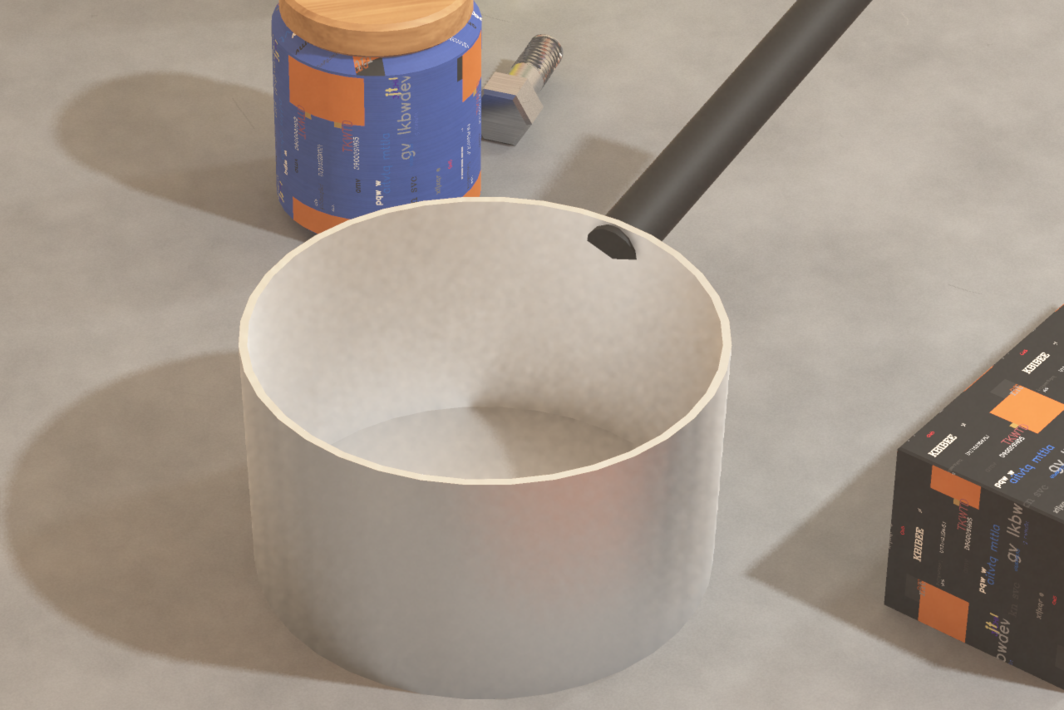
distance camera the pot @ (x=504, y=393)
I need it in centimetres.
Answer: 142 centimeters
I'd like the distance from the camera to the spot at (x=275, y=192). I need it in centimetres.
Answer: 155 centimeters
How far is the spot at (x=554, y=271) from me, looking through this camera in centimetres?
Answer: 139 centimeters
